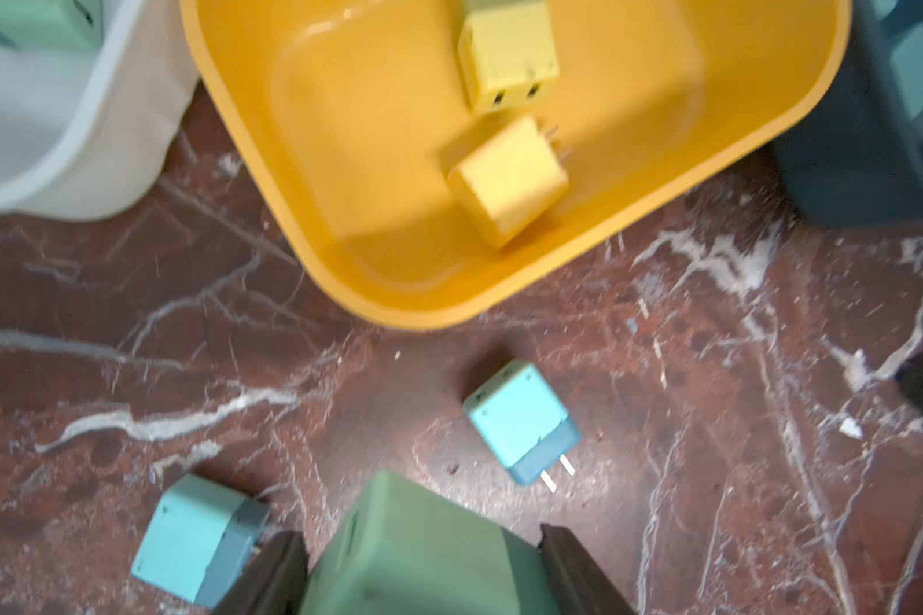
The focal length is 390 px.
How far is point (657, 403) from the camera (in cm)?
22.6
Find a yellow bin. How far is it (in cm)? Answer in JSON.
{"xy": [695, 67], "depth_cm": 21.4}
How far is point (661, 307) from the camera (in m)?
0.224
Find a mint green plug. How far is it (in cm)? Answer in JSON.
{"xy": [51, 17], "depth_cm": 16.0}
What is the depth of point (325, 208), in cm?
19.5
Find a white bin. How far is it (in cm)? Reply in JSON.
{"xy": [1, 130], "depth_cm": 18.2}
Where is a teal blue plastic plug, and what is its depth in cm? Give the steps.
Pixel: (518, 414)
Edges: (495, 454), (562, 404)
Span in pixels = √((562 - 495)² + (454 - 404)²) = 84 px
Actual span ≈ 4.0 cm
Depth = focal length × actual span / span in pixels = 390 × 4.0 / 84 = 18.6 cm
